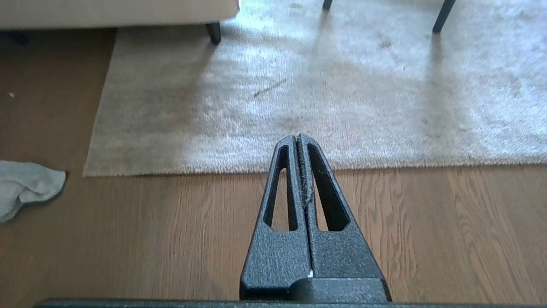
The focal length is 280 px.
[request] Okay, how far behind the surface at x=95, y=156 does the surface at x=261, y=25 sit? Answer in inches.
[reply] Roughly 6.4 inches
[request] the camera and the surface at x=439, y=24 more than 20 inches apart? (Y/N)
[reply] Y
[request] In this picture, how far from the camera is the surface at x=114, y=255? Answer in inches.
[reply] Roughly 26.5 inches
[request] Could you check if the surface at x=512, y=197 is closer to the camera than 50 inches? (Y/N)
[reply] Y
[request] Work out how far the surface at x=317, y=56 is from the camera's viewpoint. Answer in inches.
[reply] Roughly 34.4 inches
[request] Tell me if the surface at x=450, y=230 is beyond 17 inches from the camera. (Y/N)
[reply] Y
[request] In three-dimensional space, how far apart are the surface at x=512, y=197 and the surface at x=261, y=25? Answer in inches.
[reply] Roughly 35.0 inches
